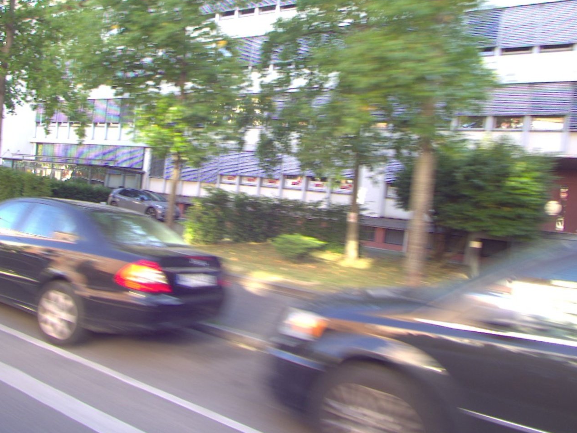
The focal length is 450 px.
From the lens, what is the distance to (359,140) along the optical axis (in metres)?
11.7

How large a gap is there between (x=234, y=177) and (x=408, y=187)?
13.0 m

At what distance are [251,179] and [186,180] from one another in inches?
190

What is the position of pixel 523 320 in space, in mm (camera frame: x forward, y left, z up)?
(2462, -1212, -521)

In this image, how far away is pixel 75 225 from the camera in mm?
4571

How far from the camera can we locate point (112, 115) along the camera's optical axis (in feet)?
104

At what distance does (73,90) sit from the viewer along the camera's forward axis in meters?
14.6

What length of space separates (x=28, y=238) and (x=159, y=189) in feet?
83.5

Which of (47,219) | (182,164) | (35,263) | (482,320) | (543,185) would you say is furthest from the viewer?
(543,185)

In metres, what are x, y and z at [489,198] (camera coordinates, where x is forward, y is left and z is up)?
(13.10, -5.54, 0.49)

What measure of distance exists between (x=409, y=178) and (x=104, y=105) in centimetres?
2426

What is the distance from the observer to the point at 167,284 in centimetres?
438

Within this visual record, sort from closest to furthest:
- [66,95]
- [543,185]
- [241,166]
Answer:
[543,185] < [66,95] < [241,166]

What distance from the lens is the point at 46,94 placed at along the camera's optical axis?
13671mm

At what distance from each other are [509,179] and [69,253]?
12007 mm

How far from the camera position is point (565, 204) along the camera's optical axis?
65.5 ft

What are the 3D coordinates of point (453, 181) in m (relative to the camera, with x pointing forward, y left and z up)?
(14.29, -5.00, 1.04)

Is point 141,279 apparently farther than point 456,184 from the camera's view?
No

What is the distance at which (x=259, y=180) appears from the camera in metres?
26.1

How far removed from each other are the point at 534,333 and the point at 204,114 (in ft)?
27.7

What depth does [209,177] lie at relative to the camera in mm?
27562

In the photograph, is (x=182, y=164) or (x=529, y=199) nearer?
(x=182, y=164)
